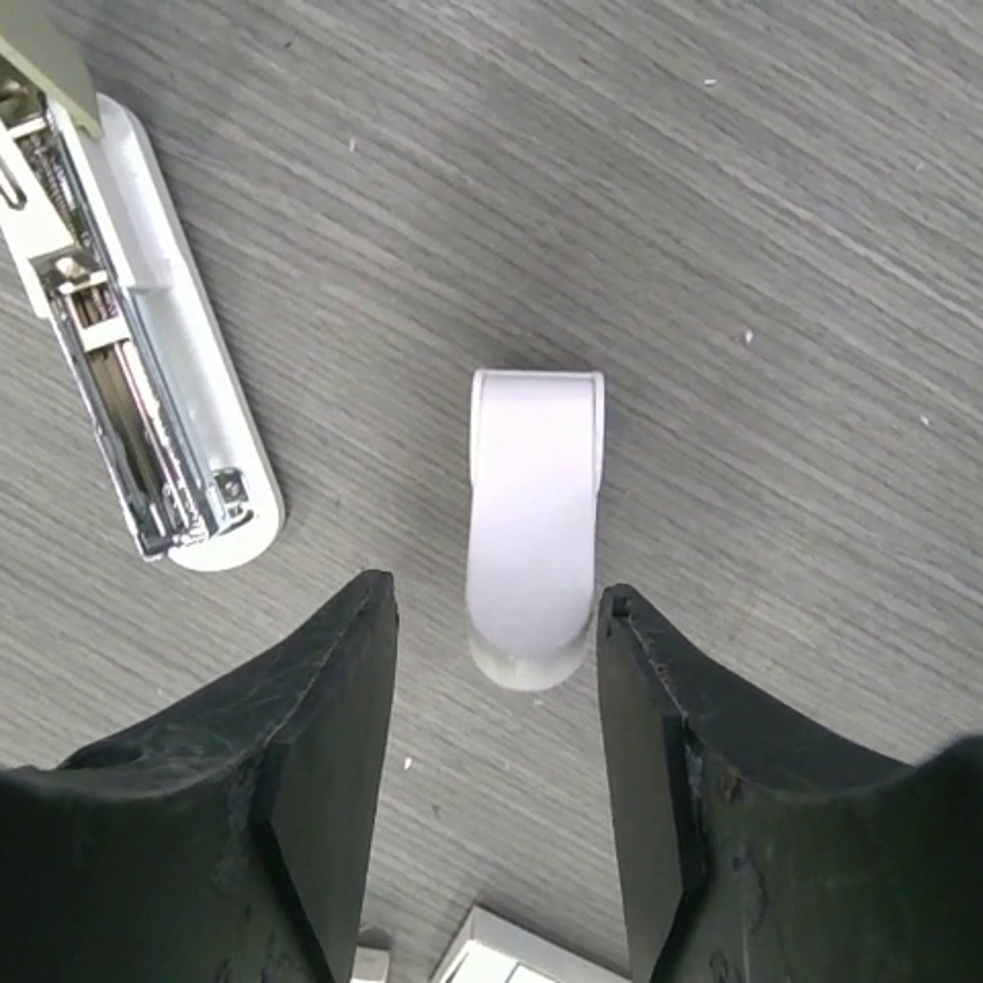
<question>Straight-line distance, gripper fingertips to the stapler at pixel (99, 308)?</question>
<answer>10.0 centimeters from the fingertips.</answer>
